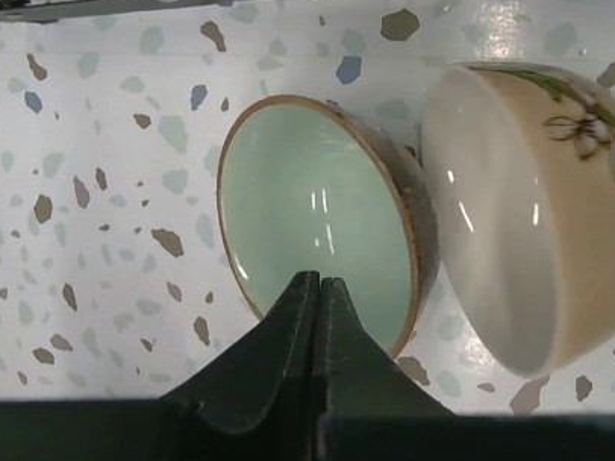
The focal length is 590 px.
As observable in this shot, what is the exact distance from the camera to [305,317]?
0.113 meters

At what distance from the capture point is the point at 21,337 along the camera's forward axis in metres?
0.452

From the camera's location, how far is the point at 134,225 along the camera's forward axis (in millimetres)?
376

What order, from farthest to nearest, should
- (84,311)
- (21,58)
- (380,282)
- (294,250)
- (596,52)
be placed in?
(84,311), (21,58), (294,250), (380,282), (596,52)

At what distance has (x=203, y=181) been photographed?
34.4 centimetres

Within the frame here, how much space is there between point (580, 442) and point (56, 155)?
40.1cm

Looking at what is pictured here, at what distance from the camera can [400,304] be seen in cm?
26.8

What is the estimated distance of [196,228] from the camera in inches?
13.99

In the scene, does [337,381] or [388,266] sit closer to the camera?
[337,381]

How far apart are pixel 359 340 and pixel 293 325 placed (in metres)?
0.014

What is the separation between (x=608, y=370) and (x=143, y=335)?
0.278m

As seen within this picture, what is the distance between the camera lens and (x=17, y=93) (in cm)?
38.8

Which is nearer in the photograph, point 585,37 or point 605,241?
point 605,241

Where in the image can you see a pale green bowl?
(314, 223)

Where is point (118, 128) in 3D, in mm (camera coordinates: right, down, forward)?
(-113, -62, 360)

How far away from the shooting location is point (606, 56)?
0.774 feet

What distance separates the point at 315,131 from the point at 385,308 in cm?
8.9

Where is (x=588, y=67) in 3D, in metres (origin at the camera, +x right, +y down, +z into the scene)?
(0.120, -0.070, 0.240)
